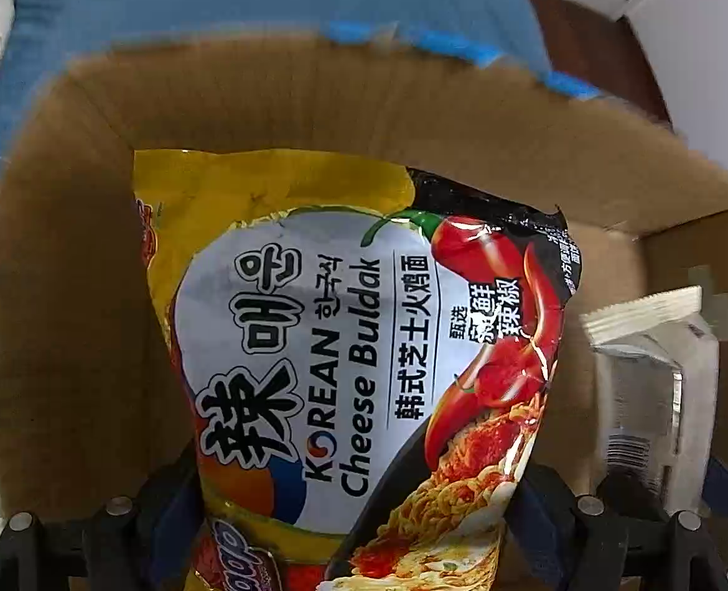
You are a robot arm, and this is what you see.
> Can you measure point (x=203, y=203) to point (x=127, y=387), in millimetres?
139
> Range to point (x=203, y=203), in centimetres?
7.9
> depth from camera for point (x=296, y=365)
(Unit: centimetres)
7.4
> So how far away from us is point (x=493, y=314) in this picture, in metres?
0.077
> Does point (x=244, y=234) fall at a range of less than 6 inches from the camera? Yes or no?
Yes.
